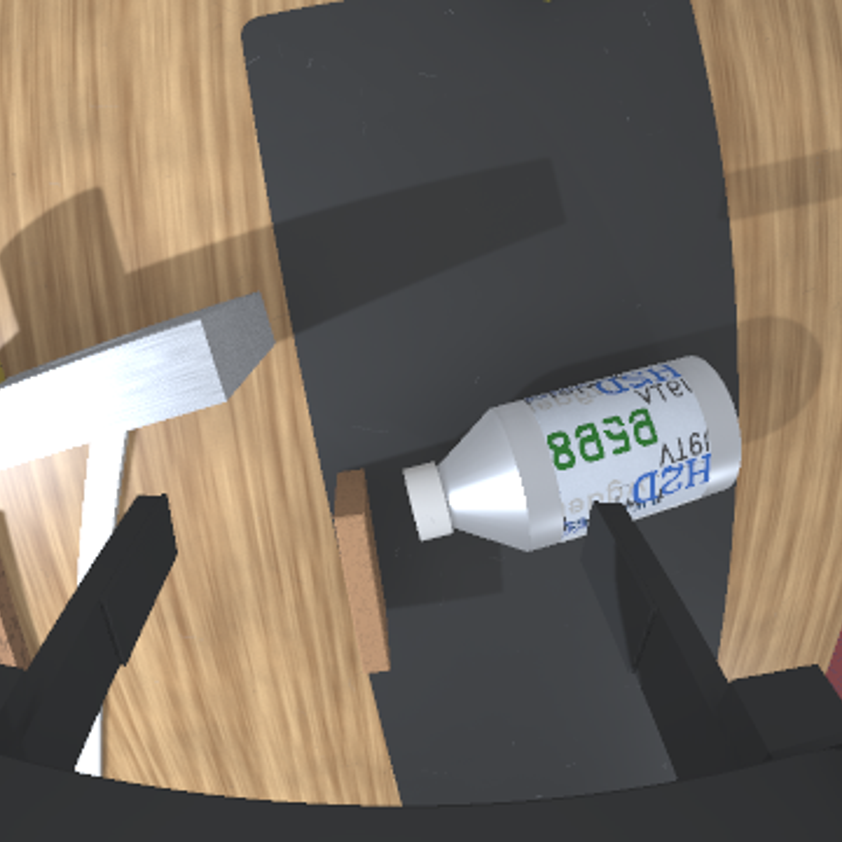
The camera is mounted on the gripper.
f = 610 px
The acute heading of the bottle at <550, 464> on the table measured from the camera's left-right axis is 13°.
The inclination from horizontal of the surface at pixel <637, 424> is 38°.
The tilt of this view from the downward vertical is 17°.
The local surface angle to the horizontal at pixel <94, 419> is 0°.
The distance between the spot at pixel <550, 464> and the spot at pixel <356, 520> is 7.4 cm.
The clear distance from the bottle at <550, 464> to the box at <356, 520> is 1.7 cm.
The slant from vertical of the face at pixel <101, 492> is 90°.
